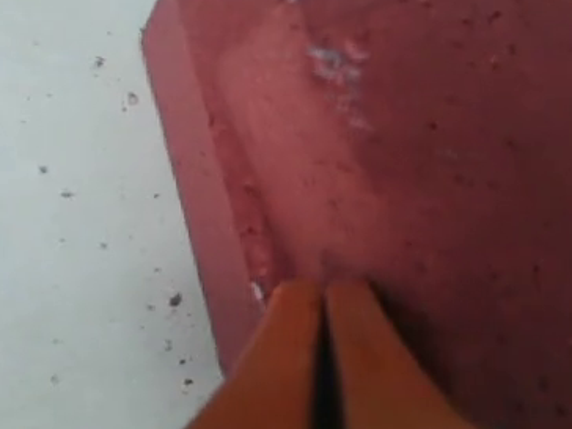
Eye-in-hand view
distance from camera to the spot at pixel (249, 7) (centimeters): 15
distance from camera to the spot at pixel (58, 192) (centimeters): 19
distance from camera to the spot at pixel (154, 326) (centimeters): 20
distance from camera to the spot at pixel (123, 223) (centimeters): 20
